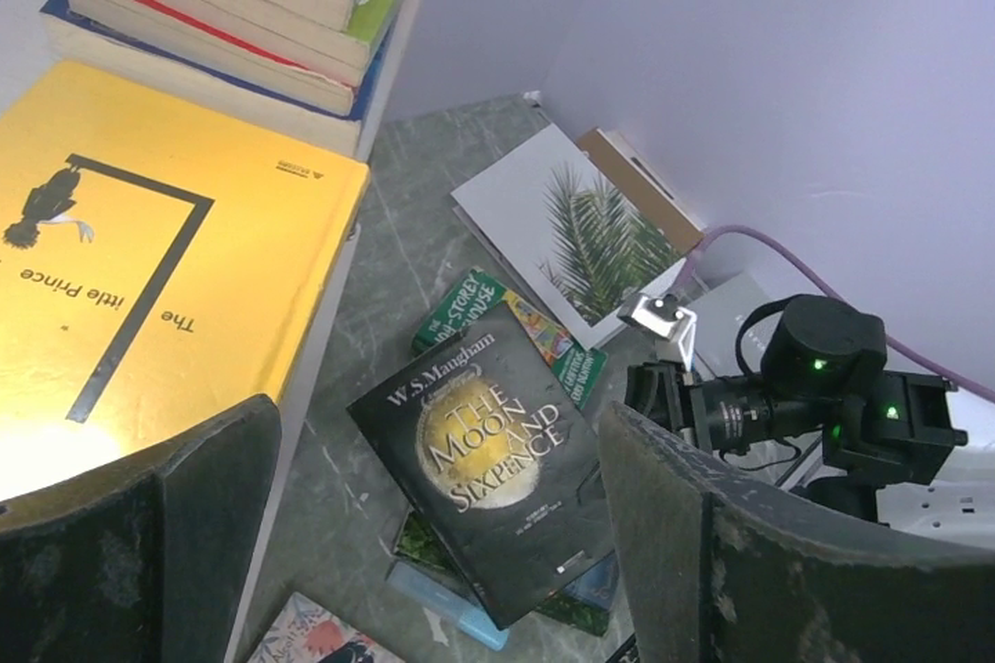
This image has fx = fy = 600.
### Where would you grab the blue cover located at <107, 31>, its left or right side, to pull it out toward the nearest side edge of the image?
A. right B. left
B.

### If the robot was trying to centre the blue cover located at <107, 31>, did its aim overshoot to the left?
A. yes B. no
B.

